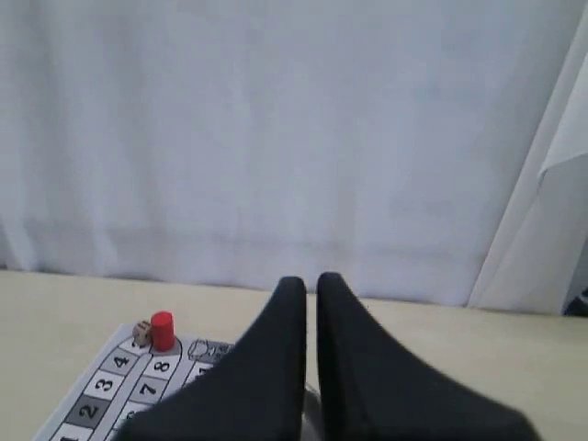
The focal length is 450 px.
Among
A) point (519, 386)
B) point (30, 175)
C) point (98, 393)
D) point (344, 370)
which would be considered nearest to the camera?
point (344, 370)

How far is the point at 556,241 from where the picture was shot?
2.720 feet

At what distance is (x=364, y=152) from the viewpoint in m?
0.777

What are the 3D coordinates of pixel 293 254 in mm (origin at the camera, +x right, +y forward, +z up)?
(1, 876, -101)

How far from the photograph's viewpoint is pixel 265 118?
0.760 m

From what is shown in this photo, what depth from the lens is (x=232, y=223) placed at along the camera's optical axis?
0.854 m

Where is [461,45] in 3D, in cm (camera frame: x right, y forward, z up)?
(25.6, 69.3, 23.8)

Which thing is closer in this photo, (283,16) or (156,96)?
(283,16)

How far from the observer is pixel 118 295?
868 mm

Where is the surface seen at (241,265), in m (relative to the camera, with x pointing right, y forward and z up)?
(-0.102, 0.895, -0.124)

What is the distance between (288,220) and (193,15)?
380 millimetres

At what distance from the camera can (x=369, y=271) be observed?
0.885 metres

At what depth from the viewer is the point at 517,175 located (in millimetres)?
781

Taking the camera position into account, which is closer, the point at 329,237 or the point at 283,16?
the point at 283,16

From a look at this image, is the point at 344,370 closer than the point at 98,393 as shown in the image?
Yes

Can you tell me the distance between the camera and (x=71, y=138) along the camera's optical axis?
0.796 metres

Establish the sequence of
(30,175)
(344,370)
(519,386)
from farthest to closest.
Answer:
(30,175)
(519,386)
(344,370)

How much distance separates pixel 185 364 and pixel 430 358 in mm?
408

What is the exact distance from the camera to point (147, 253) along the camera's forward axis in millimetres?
894

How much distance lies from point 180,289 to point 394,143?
1.627 feet

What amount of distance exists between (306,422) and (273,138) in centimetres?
44.2

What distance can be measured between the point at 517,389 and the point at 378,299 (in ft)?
0.917

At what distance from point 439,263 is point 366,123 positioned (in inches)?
12.43
